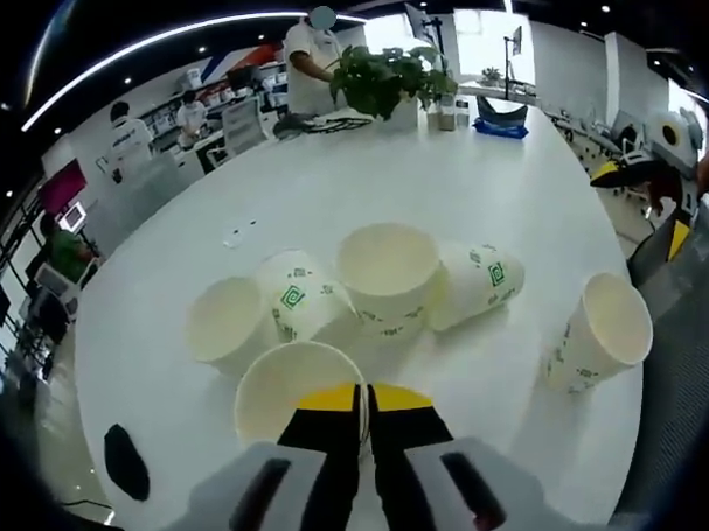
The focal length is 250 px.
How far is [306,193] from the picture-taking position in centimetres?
45.3

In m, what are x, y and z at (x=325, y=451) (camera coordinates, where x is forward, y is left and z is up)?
(0.057, 0.009, -0.054)

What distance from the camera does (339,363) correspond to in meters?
0.12

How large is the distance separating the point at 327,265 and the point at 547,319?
9.97 inches

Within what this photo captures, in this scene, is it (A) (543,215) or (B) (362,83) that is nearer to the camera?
(A) (543,215)

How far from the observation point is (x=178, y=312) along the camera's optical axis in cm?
28.6

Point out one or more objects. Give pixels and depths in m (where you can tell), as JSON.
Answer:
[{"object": "lone upright cup", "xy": [598, 333]}, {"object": "white table", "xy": [449, 198], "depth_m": 0.357}, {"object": "potted plant", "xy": [387, 83], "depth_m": 0.533}]

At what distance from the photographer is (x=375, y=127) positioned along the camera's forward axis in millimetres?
763

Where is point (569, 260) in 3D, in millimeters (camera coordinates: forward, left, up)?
(225, -271, 7)

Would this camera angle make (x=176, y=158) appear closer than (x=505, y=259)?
No

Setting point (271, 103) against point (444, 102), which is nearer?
point (444, 102)

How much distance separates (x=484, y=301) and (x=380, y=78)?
0.63 metres

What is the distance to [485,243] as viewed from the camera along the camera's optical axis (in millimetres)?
274

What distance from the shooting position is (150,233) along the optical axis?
53.7 cm

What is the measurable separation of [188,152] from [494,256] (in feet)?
9.10

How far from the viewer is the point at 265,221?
1.331 feet

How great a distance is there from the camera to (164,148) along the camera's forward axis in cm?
306.8

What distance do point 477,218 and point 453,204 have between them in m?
0.05
